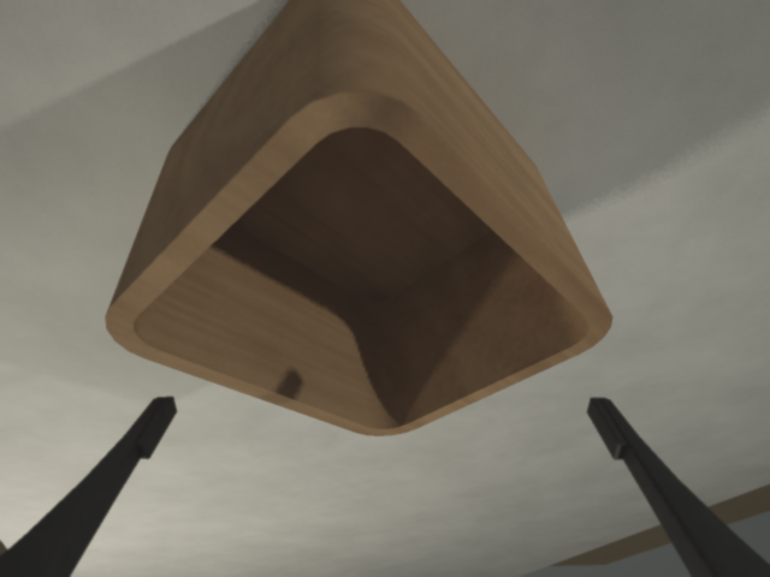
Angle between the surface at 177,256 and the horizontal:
0°
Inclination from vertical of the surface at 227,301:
0°
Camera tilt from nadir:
49°
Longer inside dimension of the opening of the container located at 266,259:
4.1 inches
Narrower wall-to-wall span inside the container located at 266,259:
3.5 inches
